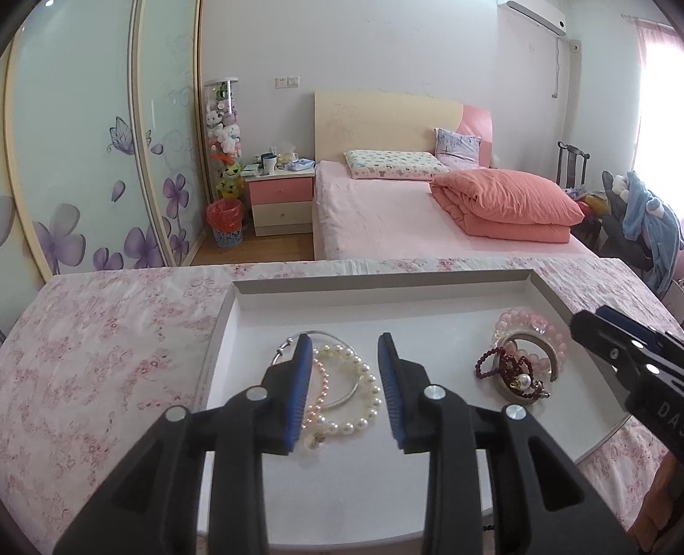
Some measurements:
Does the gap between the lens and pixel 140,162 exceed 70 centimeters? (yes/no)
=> yes
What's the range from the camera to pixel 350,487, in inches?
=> about 5.1 inches
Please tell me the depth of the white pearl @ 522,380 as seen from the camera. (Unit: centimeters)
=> about 16.4 centimeters
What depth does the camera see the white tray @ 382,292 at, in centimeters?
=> about 25.7 centimeters
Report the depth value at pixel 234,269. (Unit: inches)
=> about 12.4 inches
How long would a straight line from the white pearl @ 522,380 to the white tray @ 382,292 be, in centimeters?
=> about 15.0 centimeters
